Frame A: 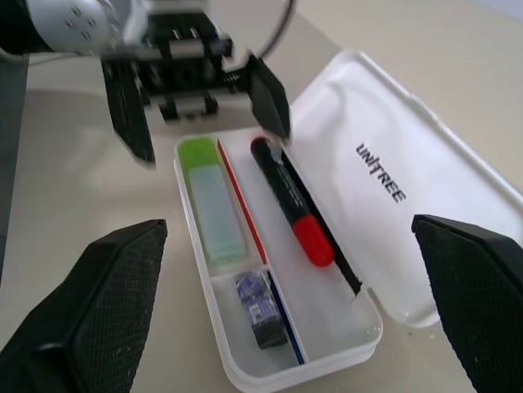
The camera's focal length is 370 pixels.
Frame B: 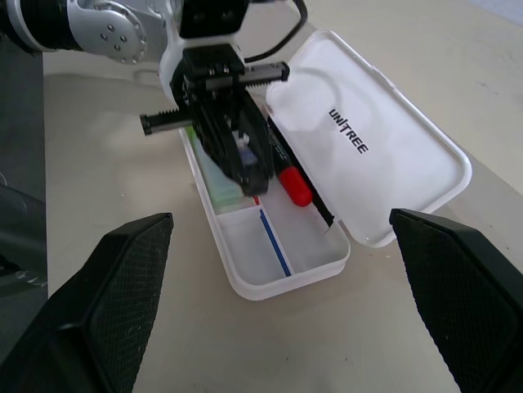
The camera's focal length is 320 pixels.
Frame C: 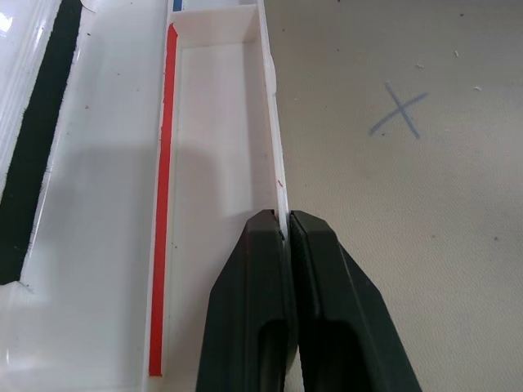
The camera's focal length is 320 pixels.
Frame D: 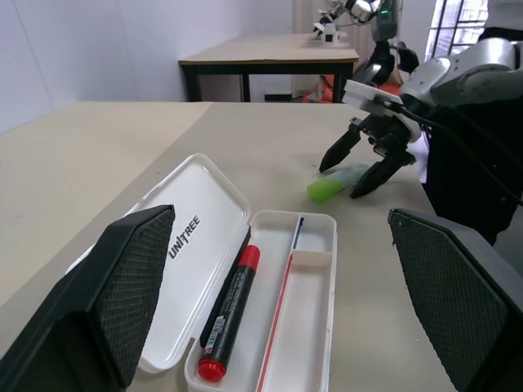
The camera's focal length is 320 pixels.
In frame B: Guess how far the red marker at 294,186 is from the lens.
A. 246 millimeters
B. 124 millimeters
A.
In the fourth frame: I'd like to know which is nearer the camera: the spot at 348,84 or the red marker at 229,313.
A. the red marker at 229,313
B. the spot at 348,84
A.
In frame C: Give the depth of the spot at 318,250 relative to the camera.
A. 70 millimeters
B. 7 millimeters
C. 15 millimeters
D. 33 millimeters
A.
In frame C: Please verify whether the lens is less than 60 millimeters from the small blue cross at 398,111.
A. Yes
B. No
B.
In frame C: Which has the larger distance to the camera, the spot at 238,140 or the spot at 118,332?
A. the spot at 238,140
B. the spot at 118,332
A.
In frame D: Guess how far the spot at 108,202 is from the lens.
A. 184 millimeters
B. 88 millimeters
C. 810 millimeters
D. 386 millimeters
D.
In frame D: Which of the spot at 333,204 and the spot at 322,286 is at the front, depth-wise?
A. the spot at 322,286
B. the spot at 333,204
A.
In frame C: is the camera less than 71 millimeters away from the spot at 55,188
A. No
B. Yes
A.
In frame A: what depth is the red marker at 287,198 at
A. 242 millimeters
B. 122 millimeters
A.
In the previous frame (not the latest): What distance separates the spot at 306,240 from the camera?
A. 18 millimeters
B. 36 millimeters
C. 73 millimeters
C.
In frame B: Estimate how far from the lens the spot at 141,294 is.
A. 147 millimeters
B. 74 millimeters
B.
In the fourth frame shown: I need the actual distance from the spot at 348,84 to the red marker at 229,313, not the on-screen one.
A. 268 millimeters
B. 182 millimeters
A.
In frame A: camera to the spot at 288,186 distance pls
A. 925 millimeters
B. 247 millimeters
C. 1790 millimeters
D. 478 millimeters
B.
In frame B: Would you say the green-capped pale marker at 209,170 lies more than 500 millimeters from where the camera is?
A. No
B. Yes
A.
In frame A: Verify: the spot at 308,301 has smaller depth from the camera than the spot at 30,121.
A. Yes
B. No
A.
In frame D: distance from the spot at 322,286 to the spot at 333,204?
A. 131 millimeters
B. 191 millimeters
A.
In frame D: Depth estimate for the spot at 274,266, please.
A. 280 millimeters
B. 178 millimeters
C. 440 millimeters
A.
